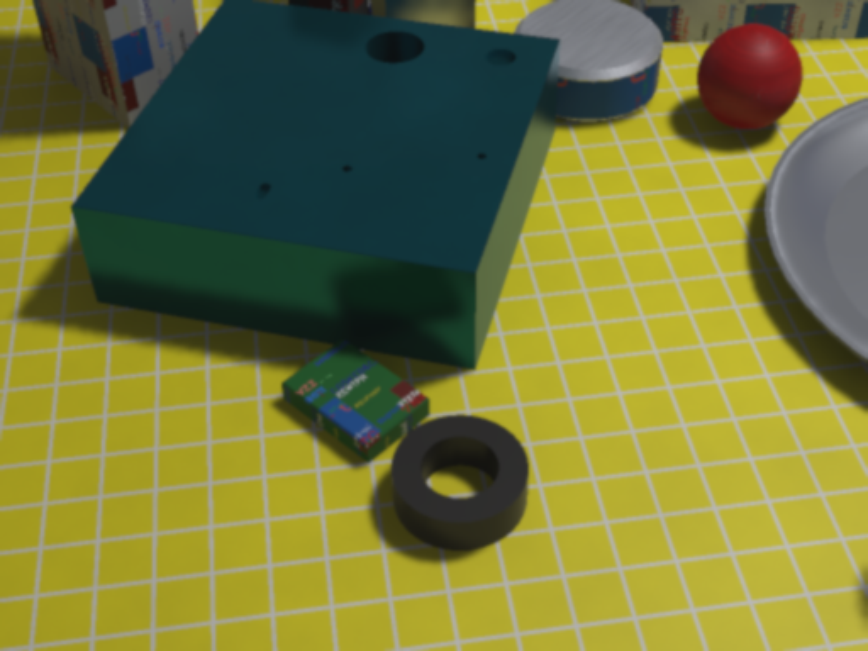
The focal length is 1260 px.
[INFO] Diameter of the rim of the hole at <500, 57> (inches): 0.6
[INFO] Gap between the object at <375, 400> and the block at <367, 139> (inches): 0.2
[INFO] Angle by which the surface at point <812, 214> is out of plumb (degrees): 75
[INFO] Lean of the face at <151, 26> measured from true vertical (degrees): 0
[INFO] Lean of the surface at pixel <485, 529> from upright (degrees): 0
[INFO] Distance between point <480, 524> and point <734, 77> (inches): 12.1
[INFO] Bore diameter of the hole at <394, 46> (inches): 1.2
